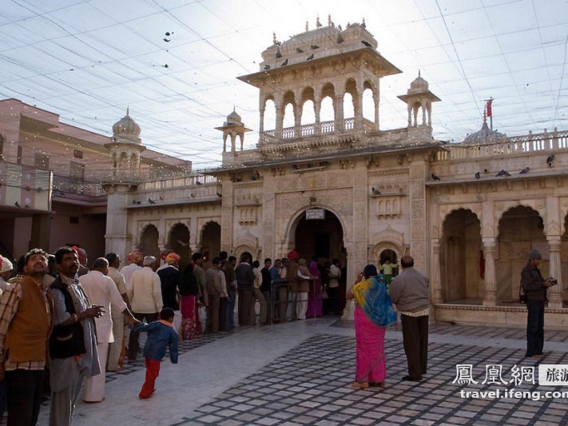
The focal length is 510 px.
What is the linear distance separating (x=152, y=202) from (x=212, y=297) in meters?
10.7

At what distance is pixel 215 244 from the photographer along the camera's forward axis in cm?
2281

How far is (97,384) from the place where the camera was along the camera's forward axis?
5.93m

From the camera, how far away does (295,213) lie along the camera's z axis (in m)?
16.8

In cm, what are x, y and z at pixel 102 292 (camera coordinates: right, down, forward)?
(-214, 93, 603)

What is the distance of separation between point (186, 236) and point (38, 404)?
19.1m

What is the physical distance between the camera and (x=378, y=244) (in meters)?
15.2

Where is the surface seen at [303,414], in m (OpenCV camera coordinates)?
(0.22, 2.18, 5.51)

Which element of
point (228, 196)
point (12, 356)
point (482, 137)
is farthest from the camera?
point (482, 137)

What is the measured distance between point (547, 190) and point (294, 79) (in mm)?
8848

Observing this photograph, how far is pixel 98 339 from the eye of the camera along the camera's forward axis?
236 inches

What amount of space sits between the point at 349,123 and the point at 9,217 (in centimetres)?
1415

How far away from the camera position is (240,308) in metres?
13.2

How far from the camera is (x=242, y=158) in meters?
18.3

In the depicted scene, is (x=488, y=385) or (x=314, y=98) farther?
(x=314, y=98)

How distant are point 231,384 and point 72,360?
2.88 m

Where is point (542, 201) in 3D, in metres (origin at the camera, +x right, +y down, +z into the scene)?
(6.77, -0.31, 13.30)

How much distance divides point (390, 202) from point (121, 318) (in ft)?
31.4

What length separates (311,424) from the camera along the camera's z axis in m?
5.18

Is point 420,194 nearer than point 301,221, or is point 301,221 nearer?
point 420,194

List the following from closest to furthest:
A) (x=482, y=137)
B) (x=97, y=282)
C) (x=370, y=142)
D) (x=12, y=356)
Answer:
(x=12, y=356)
(x=97, y=282)
(x=370, y=142)
(x=482, y=137)

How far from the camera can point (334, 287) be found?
15.6 meters

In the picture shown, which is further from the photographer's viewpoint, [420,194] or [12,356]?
[420,194]
